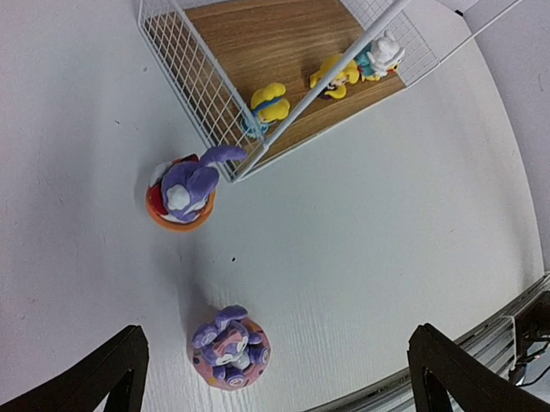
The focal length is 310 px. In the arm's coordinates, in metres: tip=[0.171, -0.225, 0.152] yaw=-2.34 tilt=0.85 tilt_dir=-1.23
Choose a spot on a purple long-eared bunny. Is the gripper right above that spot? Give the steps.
Purple long-eared bunny: at (188, 184)
Going straight down, the gripper lands at: (211, 318)
Offset right in the picture ≈ -0.021 m
Offset up in the picture ≈ 0.075 m
Picture right, in the arm's axes = (cos(yaw), sin(yaw)) = (cos(-2.34), sin(-2.34)) = (-0.696, -0.718)
Picture up, in the arm's axes = (-sin(yaw), cos(yaw)) = (0.718, -0.696)
Move = offset right × picture right + offset up × picture up = -0.021 × (-0.696, -0.718) + 0.075 × (0.718, -0.696) = (0.068, -0.037) m
Target = tip + move = (0.171, -0.225) + (0.068, -0.037) = (0.239, -0.262) m
Length of the move = √(0.068² + (-0.037)²) = 0.077 m
Lined up (within 0.02 m)? 0.077 ≥ 0.02, so no
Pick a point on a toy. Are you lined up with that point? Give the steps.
Toy: at (230, 346)
Going straight down, the gripper lands at: (211, 318)
Offset right in the picture ≈ 0.017 m
Offset up in the picture ≈ -0.020 m
Picture right, in the arm's axes = (cos(yaw), sin(yaw)) = (cos(-2.34), sin(-2.34)) = (-0.696, -0.718)
Picture up, in the arm's axes = (-sin(yaw), cos(yaw)) = (0.718, -0.696)
Move = offset right × picture right + offset up × picture up = 0.017 × (-0.696, -0.718) + (-0.020) × (0.718, -0.696) = (-0.026, 0.002) m
Target = tip + move = (0.171, -0.225) + (-0.026, 0.002) = (0.145, -0.223) m
Length of the move = √((-0.026)² + 0.002²) = 0.026 m
Lined up (within 0.02 m)? 0.026 ≥ 0.02, so no
